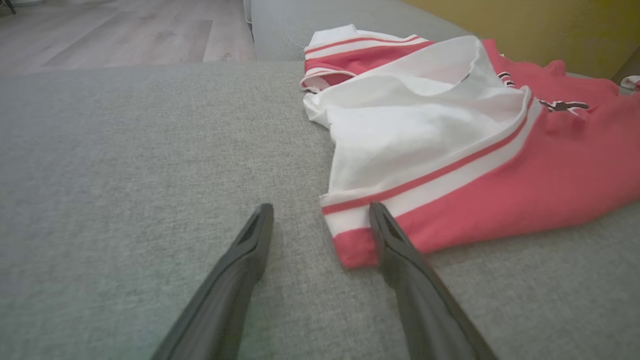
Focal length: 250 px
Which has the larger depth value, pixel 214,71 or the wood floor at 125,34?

The wood floor at 125,34.

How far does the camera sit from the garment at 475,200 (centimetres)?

11.2 centimetres.

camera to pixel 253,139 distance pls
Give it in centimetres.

14.4 centimetres.

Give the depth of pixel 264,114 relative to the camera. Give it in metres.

0.165 metres.

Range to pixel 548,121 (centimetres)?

15.5 centimetres.

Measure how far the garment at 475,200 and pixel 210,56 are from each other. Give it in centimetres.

148.5 centimetres.

